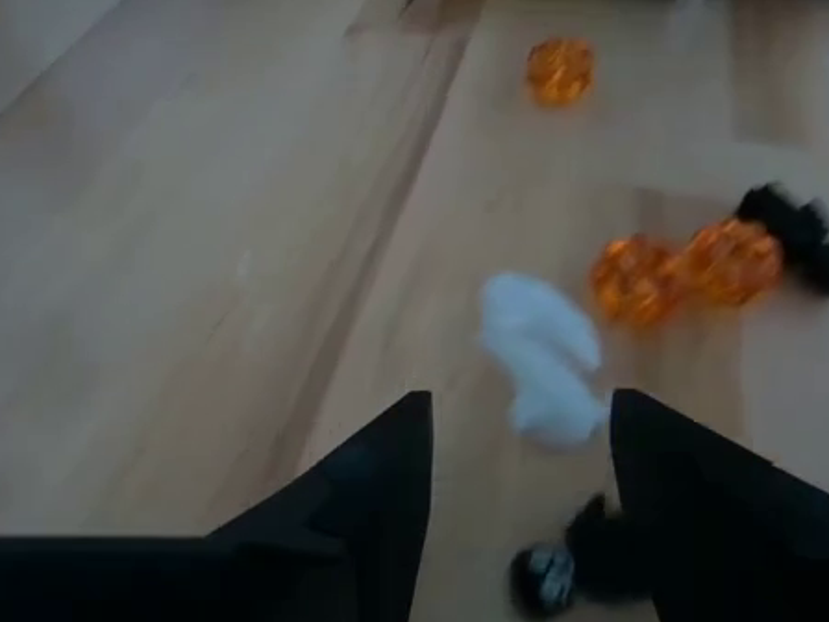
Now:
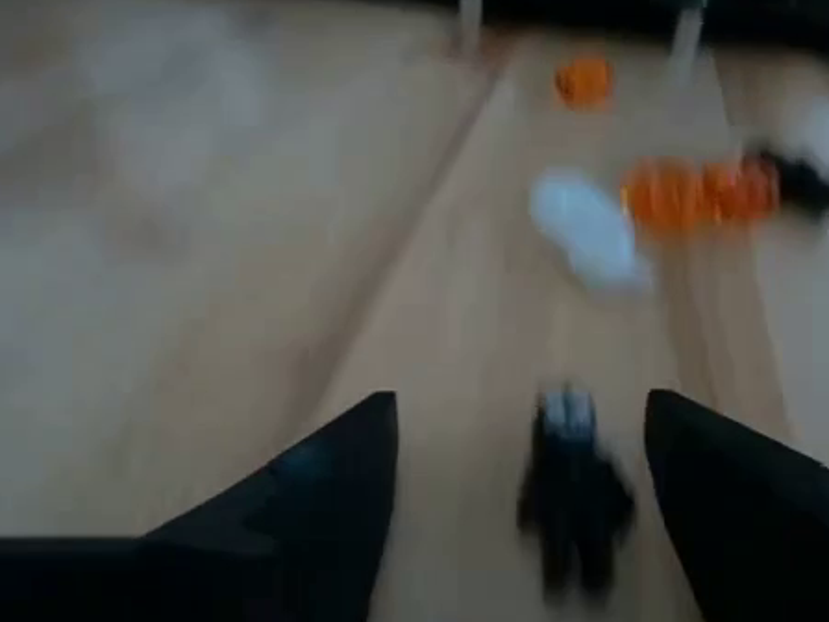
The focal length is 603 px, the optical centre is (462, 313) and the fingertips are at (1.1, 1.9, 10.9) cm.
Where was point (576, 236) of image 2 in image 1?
[531, 365]
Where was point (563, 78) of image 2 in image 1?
[536, 64]
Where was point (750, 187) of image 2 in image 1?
[743, 271]
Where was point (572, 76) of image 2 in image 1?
[546, 65]
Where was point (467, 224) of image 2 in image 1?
[411, 325]
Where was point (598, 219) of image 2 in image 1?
[561, 334]
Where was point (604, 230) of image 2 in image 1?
[563, 356]
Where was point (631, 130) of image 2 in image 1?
[615, 144]
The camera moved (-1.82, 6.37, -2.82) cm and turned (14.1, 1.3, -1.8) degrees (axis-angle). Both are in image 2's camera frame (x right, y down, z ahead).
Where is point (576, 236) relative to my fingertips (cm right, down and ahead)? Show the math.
Same point in image 1: (531, 365)
Lens distortion: small
With the camera's turn undone = (531, 365) rotated by (-14.1, -1.3, 1.8) degrees = (516, 523)
Disparity in y = 523 - 236 = 287 px
Pixels from centre = 523 - 313 = 210 px
Depth = (focal length * move down - pixels from centre * move ahead) / disparity = (603 * 6.37 - 210 * (-2.82)) / 287 = (3841.11 - (-592.2)) / 287 = 4433.31 / 287 = 15.4 cm
Right of the camera = (x - centre x) * depth / focal length = (576 - 462) * 15.4 / 603 = 2.9 cm
Down from the camera = (y - centre y) * depth / focal length = (236 - 313) * 15.4 / 603 = -2.0 cm
Offset = (right, down, depth) - fingertips = (2.9, -2.0, 15.4) - (1.1, 1.9, 10.9) = (1.8, -3.9, 4.5) cm
Is that point where the fingertips would close? no
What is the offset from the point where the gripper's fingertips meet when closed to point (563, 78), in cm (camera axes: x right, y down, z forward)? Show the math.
Same point in image 1: (536, 64)
Lens distortion: small
With the camera's turn undone = (536, 64) rotated by (-14.1, -1.3, 1.8) degrees = (523, 227)
Disparity in y = 227 - 78 = 149 px
Pixels from centre = 227 - 313 = -86 px
Depth = (focal length * move down - pixels from centre * move ahead) / disparity = (603 * 6.37 - (-86) * (-2.82)) / 149 = (3841.11 - 242.52) / 149 = 3598.59 / 149 = 24.2 cm
Right of the camera = (x - centre x) * depth / focal length = (563 - 462) * 24.2 / 603 = 4.1 cm
Down from the camera = (y - centre y) * depth / focal length = (78 - 313) * 24.2 / 603 = -9.4 cm
Offset = (right, down, depth) - fingertips = (4.1, -9.4, 24.2) - (1.1, 1.9, 10.9) = (3.0, -11.3, 13.3) cm
Is that point where the fingertips would close? no
